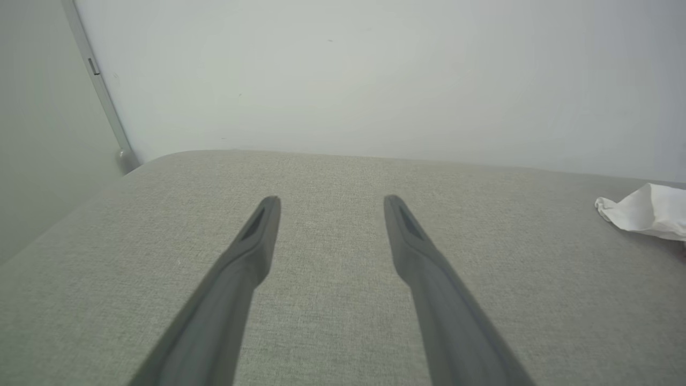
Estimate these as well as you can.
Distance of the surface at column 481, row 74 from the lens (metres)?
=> 0.538m
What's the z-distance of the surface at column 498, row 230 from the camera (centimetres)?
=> 27.8cm
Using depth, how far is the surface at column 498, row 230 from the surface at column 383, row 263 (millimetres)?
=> 139mm
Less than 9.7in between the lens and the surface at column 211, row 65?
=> no
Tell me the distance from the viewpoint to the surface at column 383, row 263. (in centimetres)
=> 23.7cm
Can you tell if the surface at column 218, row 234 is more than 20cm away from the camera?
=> yes
